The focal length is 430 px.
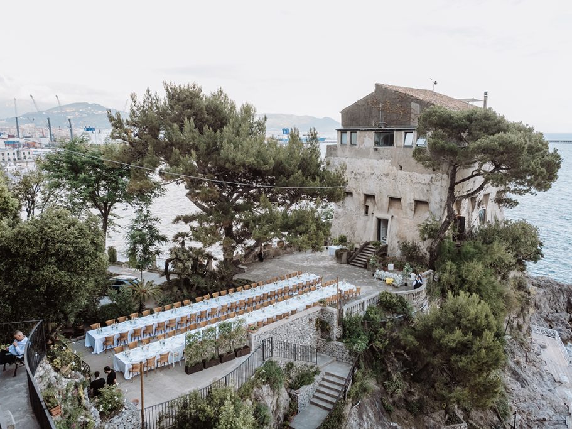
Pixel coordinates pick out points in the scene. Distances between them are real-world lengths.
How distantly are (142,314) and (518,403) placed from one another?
21891 millimetres

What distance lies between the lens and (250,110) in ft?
86.5

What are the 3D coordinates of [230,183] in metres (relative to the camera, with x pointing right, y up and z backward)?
(-3.08, 1.76, -23.91)

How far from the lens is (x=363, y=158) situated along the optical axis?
29.3 meters

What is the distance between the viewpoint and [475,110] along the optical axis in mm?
22970

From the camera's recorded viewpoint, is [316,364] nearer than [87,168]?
Yes

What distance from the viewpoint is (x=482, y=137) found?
881 inches

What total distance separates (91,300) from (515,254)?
2482 cm

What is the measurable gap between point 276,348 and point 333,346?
3489mm

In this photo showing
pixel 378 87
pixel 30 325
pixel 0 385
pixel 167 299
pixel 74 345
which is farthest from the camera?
pixel 378 87

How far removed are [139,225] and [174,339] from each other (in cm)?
1668

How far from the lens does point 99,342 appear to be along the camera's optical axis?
1630 centimetres

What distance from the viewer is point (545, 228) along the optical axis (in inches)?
2718

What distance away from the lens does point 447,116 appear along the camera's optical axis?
75.9ft

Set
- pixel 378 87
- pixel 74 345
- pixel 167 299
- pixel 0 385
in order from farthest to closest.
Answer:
pixel 378 87 > pixel 167 299 > pixel 74 345 > pixel 0 385

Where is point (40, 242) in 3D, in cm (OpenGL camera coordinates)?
(-794, -89, -1401)

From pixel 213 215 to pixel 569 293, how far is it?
123ft

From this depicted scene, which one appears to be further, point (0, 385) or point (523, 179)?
point (523, 179)

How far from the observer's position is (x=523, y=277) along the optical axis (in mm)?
32185

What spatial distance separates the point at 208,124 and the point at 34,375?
17.2 metres

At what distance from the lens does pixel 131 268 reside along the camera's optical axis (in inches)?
1224

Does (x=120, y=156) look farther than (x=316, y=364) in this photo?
Yes

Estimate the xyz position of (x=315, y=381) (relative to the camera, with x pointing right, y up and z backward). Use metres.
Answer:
(1.22, -6.87, -17.52)
